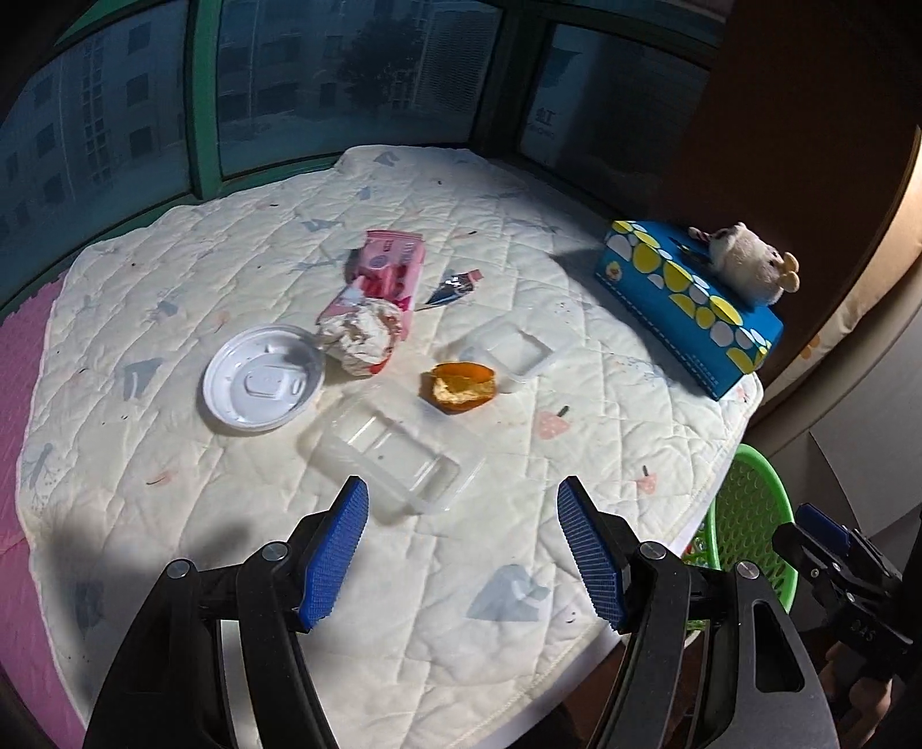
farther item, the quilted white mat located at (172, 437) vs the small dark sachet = The small dark sachet
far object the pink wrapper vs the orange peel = The pink wrapper
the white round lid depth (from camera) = 240mm
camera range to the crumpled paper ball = 222mm
